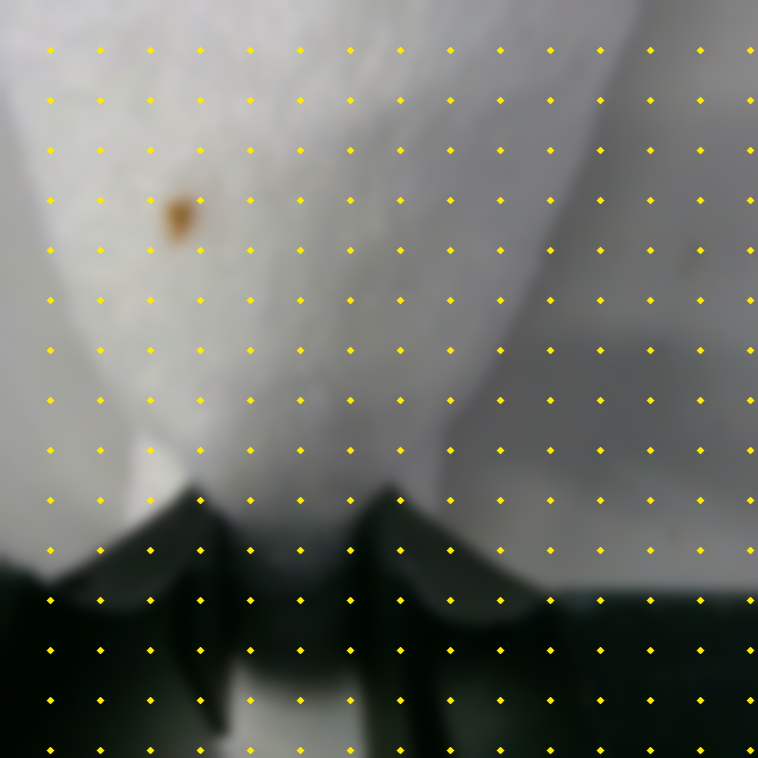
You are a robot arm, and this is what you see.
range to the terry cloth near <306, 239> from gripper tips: 79 mm
